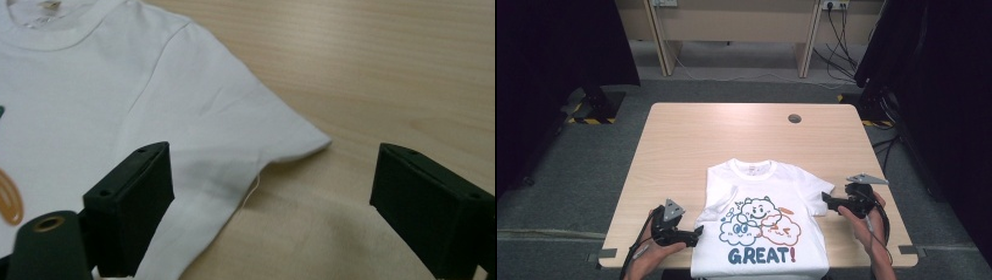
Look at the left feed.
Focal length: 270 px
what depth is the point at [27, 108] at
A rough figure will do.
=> 17 centimeters from the camera.
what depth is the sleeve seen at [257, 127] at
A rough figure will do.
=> 15 centimeters from the camera.
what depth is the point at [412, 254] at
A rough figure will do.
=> 12 centimeters from the camera.
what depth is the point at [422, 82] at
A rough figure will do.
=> 16 centimeters from the camera.
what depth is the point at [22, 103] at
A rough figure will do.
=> 17 centimeters from the camera.
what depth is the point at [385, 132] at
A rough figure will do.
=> 15 centimeters from the camera.
